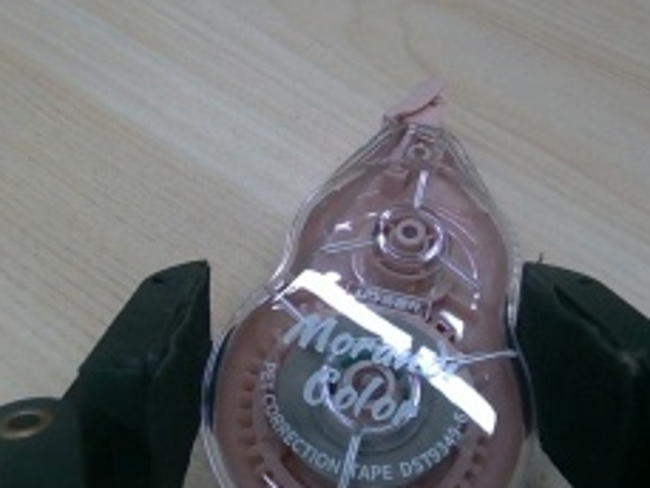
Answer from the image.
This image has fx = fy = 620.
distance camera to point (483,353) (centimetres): 8.6
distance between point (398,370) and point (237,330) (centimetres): 2.3
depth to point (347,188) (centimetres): 9.7
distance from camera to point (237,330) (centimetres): 8.6
